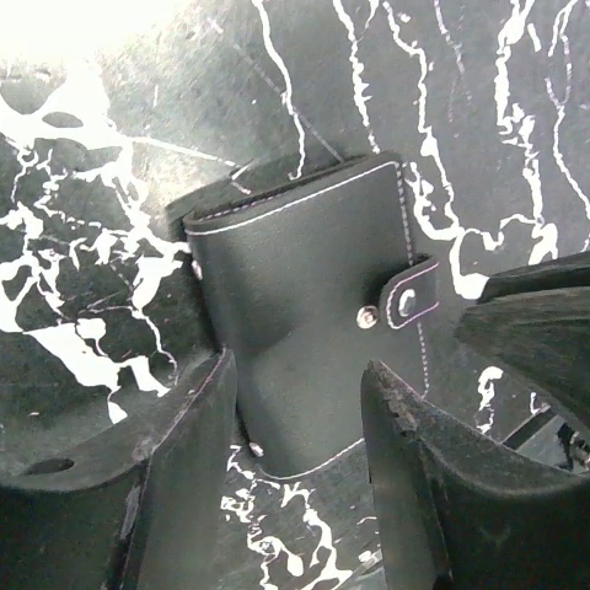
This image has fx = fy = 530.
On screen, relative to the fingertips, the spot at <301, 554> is lower.
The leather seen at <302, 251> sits 4 cm from the gripper's fingertips.
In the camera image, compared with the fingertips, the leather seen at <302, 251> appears higher.
